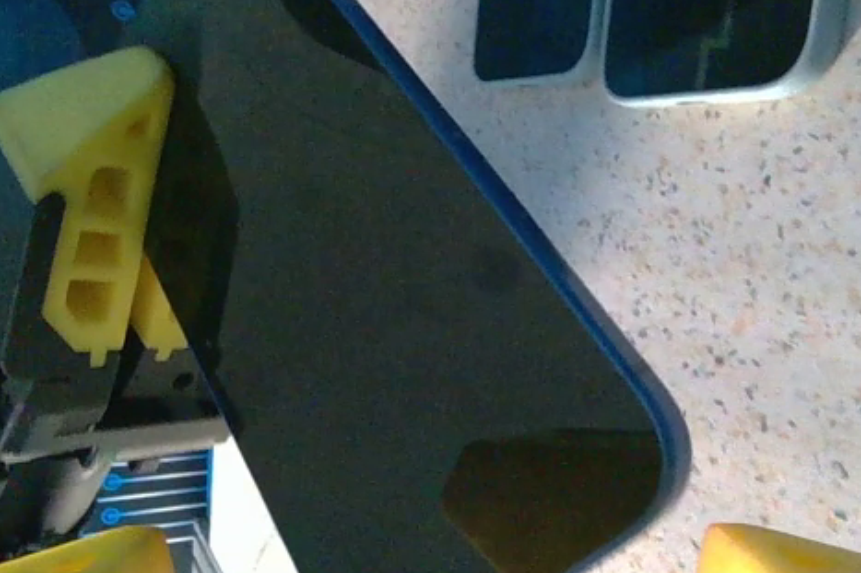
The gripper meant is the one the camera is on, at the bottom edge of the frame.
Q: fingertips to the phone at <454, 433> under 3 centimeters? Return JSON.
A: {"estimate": true}
